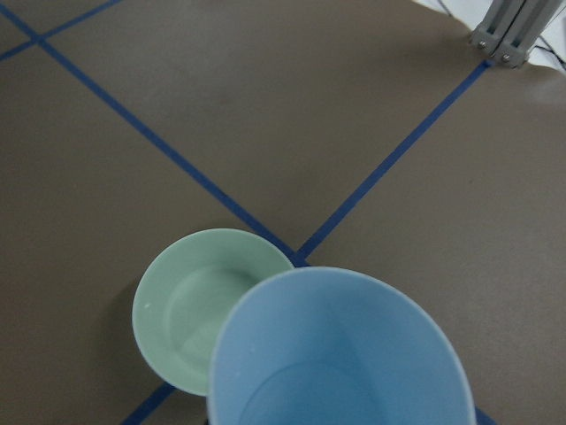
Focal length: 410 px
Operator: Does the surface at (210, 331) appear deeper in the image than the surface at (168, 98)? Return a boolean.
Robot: false
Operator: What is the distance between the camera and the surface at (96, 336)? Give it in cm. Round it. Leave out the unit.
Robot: 32
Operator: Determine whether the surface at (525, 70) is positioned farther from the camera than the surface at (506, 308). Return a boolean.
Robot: true
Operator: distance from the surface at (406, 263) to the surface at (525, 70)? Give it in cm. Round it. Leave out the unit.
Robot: 32
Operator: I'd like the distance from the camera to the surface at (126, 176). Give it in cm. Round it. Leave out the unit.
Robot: 39
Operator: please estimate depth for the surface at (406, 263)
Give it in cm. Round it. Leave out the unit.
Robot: 36
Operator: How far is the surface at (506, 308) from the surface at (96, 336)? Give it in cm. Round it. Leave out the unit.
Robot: 33
